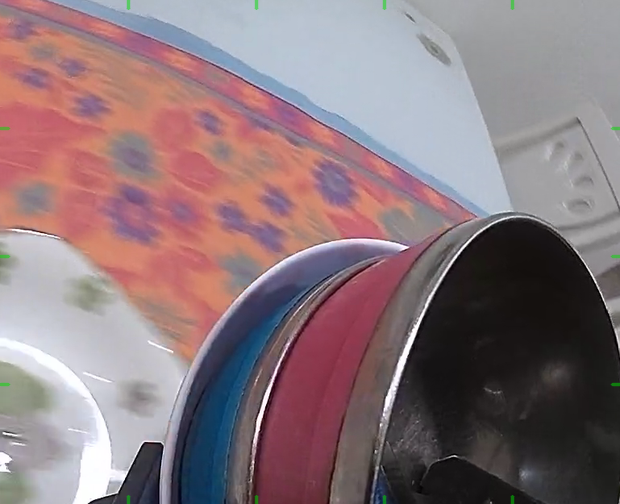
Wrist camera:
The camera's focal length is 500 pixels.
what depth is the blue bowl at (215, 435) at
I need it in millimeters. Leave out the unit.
101
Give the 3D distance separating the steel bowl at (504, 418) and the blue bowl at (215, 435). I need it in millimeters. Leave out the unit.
99
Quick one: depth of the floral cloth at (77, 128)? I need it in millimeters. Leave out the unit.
311
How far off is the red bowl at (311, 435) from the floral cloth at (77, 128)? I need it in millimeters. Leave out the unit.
302
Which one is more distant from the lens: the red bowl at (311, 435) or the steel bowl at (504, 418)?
steel bowl
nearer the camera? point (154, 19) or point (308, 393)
point (308, 393)
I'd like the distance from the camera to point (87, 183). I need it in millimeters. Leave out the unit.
294
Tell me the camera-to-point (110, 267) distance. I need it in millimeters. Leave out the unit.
274
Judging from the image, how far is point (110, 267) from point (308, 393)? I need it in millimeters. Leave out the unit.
217
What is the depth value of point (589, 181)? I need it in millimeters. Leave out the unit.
874
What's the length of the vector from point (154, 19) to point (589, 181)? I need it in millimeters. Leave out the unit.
835
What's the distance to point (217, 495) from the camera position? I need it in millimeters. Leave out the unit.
94
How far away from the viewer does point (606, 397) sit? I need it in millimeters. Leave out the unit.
135
